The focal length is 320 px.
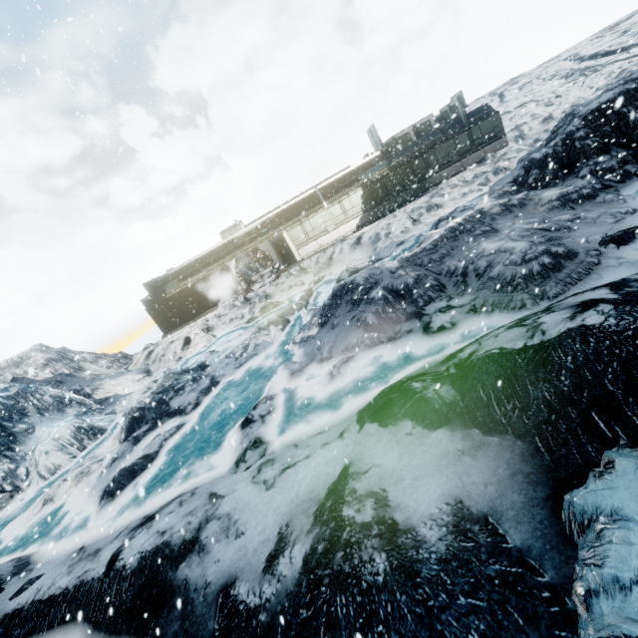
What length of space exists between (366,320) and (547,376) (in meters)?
6.15

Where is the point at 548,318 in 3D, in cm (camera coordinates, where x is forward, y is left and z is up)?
(546, -394, 1)

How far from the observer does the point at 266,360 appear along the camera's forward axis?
1402cm

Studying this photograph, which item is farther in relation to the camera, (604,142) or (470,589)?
(604,142)

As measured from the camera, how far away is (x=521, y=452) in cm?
440

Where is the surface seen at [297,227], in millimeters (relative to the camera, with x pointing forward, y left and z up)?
(26062, 1751, 7452)

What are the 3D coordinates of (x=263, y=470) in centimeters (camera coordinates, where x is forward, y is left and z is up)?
(716, 124, -339)

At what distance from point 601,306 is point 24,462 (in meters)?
23.1

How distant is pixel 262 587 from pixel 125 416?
1179 cm

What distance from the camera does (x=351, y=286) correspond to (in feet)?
41.3

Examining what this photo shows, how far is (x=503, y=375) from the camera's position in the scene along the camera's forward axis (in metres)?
5.28

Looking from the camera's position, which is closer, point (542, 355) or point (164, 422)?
point (542, 355)

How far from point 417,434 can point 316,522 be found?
7.16 ft

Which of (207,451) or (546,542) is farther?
(207,451)

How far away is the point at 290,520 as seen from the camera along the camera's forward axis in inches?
214

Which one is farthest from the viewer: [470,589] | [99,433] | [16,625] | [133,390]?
[133,390]

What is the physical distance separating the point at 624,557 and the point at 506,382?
100 inches

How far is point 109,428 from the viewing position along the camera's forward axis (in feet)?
54.1

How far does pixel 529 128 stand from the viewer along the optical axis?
25297 mm

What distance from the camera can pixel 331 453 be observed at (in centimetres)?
652

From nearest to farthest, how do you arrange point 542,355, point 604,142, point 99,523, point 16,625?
point 542,355 < point 16,625 < point 99,523 < point 604,142

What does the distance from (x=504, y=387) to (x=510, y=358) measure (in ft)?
1.84

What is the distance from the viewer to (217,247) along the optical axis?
2920 centimetres
